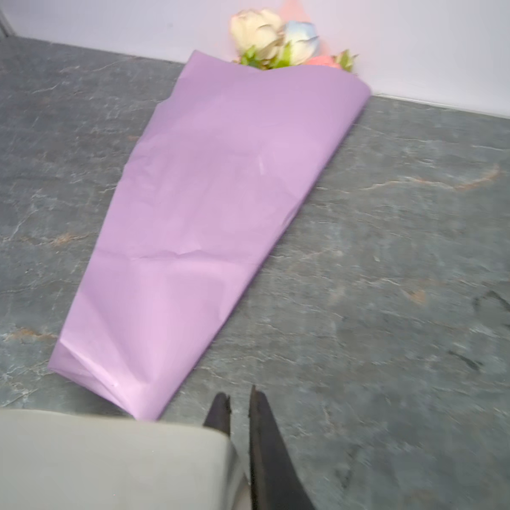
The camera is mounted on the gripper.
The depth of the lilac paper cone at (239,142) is 33 cm.
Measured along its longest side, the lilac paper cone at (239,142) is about 40 cm.
